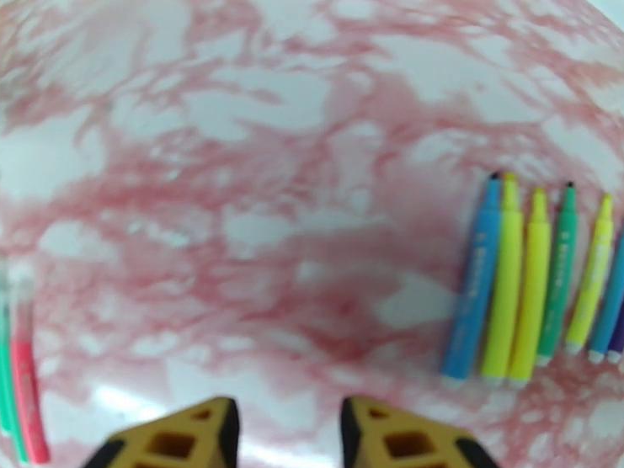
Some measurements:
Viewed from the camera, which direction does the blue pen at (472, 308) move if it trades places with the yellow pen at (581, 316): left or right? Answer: right
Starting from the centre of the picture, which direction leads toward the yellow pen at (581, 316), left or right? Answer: right
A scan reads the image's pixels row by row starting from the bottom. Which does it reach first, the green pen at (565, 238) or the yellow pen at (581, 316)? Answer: the yellow pen
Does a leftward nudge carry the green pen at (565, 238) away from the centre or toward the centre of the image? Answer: toward the centre
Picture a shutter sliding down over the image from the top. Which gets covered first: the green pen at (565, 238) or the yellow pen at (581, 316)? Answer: the green pen
